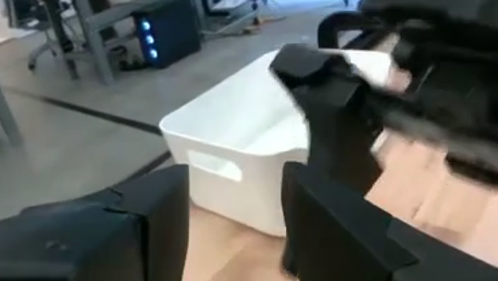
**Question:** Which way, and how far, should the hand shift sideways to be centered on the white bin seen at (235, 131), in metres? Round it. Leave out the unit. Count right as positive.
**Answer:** 0.03

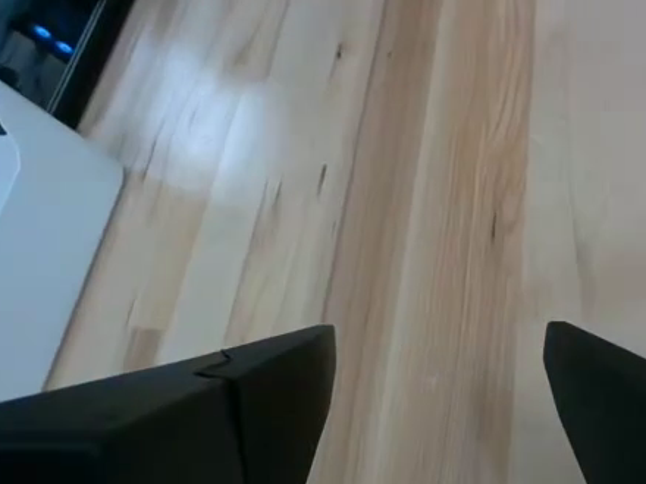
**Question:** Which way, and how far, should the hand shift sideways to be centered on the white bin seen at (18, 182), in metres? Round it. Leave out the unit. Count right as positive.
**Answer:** -0.22

